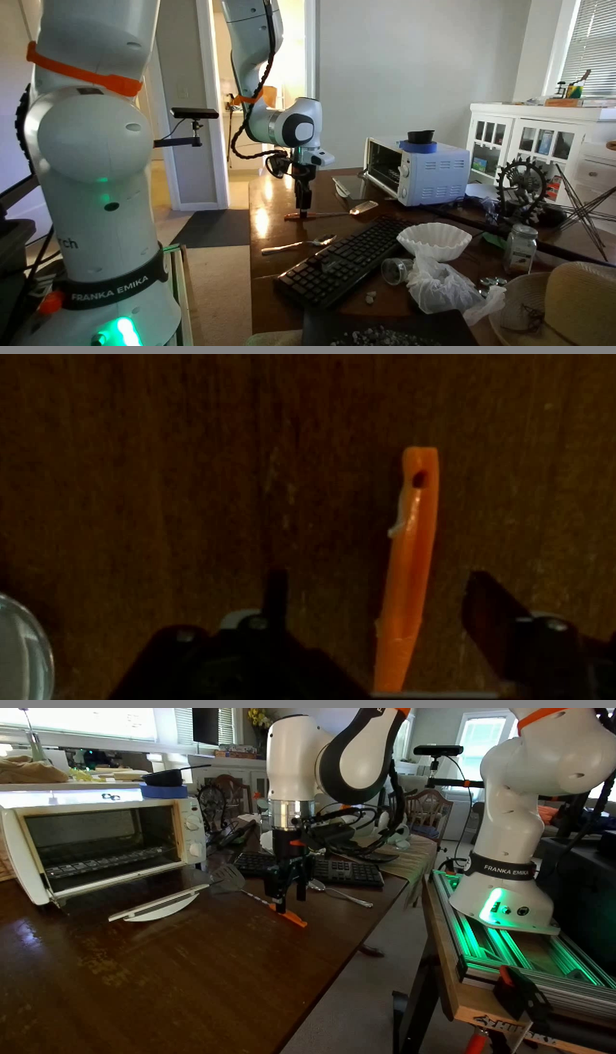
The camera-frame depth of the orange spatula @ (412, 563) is 0.174 metres.
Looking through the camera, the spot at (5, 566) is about 0.174 metres away.
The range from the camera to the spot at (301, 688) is 0.087 metres.
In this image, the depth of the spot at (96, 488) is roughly 0.169 metres.
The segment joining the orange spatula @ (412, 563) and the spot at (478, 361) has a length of 0.078 metres.
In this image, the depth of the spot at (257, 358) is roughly 0.163 metres.
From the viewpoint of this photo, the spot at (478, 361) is 0.169 metres away.
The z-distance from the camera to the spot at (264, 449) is 0.170 metres.
